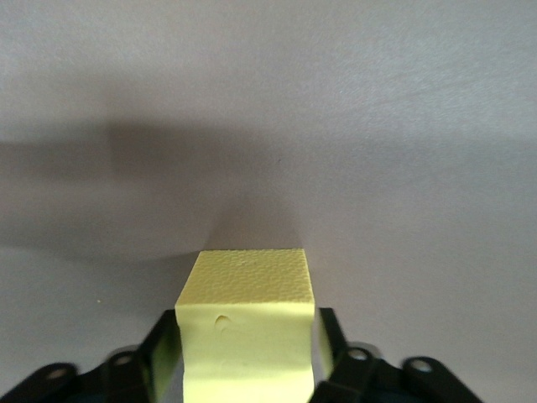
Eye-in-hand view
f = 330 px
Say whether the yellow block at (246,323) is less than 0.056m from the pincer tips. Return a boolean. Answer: true
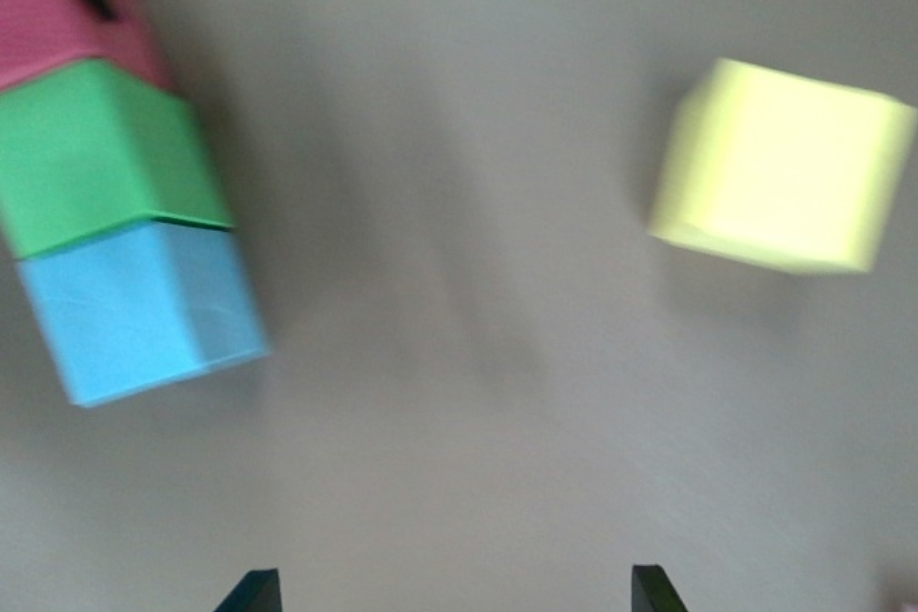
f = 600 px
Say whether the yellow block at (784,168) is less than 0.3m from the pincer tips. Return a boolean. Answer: true
